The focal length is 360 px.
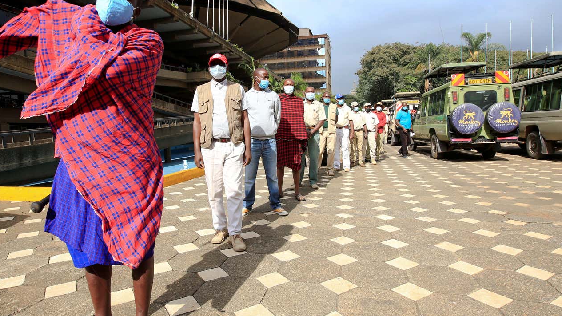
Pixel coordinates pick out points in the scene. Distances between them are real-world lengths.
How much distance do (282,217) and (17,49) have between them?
3.24 meters

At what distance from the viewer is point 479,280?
258 cm

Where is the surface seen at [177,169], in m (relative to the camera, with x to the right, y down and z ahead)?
(-3.85, 0.43, 13.37)

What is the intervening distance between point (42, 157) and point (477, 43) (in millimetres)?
42078

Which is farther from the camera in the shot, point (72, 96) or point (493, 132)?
point (493, 132)

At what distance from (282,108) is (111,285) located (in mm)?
3570

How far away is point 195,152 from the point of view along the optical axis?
3498 millimetres

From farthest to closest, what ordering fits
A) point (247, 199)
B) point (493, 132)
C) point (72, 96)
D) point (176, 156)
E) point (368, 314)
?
point (176, 156), point (493, 132), point (247, 199), point (368, 314), point (72, 96)

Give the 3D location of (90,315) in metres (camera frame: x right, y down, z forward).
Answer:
(-1.14, 0.95, 2.13)

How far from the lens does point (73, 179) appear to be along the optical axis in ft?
5.23

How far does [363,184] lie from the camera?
271 inches

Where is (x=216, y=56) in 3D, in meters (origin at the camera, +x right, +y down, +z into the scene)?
(-0.60, -0.94, 3.36)

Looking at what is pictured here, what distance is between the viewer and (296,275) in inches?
106

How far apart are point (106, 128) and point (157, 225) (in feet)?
1.68

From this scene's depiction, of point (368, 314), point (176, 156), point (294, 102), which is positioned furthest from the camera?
point (176, 156)

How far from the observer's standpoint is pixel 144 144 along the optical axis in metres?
1.73

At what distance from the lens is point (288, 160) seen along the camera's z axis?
5.42 m

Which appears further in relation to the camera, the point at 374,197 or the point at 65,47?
the point at 374,197

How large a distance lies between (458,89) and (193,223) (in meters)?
8.83

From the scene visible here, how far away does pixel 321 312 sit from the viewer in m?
2.17

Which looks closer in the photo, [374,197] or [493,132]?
[374,197]

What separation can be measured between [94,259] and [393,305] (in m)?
1.72

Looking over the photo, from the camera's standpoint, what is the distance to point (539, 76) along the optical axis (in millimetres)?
10571
